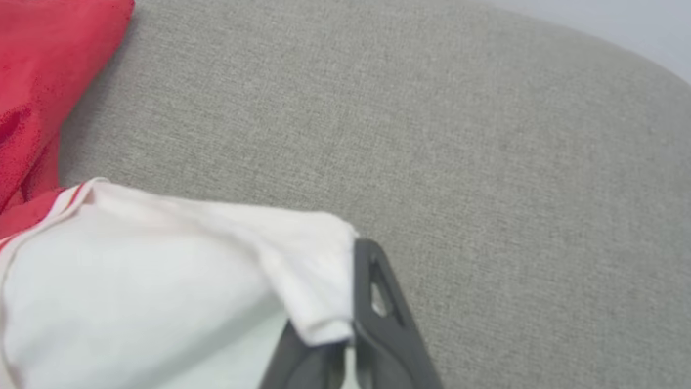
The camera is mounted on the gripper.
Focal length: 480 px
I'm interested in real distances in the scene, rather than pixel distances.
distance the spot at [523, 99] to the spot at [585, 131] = 4.3 cm
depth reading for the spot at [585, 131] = 29.5 cm
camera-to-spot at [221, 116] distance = 25.4 cm
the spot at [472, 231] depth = 24.1 cm
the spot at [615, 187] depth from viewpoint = 27.4 cm
